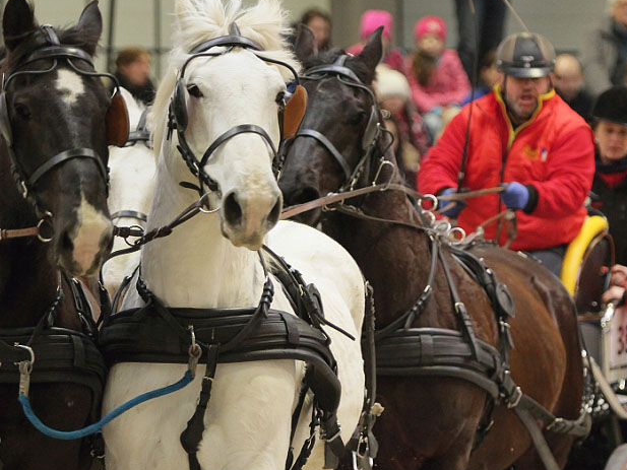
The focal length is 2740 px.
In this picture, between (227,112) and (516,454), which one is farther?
(516,454)

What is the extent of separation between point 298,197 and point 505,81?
12.0ft

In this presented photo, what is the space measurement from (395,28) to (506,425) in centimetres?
1307

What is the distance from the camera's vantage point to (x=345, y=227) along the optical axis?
33.4 ft

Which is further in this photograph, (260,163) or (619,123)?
(619,123)

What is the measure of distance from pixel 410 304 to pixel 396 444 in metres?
0.54

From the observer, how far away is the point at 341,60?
10.1 meters

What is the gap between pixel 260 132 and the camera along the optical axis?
7.02m

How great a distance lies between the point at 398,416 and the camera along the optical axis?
999 centimetres

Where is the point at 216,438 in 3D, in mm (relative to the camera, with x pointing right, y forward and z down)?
(-257, 7287, 541)

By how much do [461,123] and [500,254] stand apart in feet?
2.71

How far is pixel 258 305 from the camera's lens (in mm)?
7632

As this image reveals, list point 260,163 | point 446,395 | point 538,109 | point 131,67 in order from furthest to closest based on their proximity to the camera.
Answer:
point 131,67 → point 538,109 → point 446,395 → point 260,163

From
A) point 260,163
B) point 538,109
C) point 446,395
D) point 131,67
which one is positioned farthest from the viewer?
point 131,67

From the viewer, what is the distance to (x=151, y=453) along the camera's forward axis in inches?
289

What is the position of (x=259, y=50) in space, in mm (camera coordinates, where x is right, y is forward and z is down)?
(-150, 7596, -514)

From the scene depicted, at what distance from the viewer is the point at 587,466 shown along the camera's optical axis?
580 inches

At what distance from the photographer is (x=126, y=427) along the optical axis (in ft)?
24.2

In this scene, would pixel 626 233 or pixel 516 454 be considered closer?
pixel 516 454

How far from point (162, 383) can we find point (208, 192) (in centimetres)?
63

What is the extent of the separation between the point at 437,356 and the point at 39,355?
287 cm

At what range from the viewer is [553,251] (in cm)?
1353

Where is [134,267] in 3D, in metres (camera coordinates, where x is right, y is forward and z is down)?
(-0.59, 9.10, 0.11)
